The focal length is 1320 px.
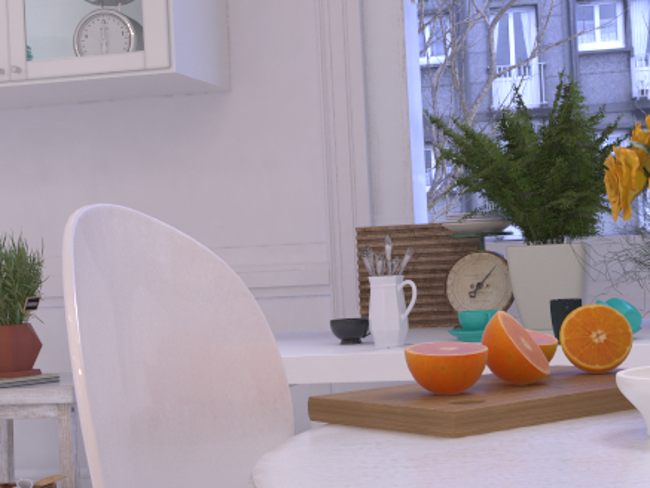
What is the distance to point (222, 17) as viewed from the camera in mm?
3401

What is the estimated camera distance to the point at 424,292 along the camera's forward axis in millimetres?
2983

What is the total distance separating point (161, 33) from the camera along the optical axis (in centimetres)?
306

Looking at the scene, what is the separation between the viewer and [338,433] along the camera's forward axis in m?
1.20

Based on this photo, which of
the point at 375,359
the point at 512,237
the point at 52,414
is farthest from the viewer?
the point at 512,237

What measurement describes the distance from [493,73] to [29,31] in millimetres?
2268

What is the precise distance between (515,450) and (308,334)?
6.41 ft

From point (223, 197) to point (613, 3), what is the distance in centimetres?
361

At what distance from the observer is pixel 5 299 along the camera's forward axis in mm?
3053

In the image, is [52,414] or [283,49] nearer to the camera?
[52,414]

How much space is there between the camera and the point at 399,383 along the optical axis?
3.32 metres

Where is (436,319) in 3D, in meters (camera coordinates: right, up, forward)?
(0.25, -0.17, 2.98)

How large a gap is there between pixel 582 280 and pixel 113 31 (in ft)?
4.09

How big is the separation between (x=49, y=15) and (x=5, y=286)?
65cm

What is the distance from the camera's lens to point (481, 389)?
50.6 inches

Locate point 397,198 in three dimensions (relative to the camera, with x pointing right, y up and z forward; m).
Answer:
(0.19, 0.12, 3.36)

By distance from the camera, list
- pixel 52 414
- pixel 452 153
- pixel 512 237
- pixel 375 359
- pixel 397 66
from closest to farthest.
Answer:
pixel 375 359 → pixel 452 153 → pixel 52 414 → pixel 397 66 → pixel 512 237

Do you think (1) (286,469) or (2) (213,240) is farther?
(2) (213,240)

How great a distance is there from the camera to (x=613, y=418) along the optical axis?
47.0 inches

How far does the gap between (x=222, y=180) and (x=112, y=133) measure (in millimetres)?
334

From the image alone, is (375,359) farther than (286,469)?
Yes

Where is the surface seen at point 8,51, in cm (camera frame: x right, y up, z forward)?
(-75, 46, 317)

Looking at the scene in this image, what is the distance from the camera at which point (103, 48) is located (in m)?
3.10
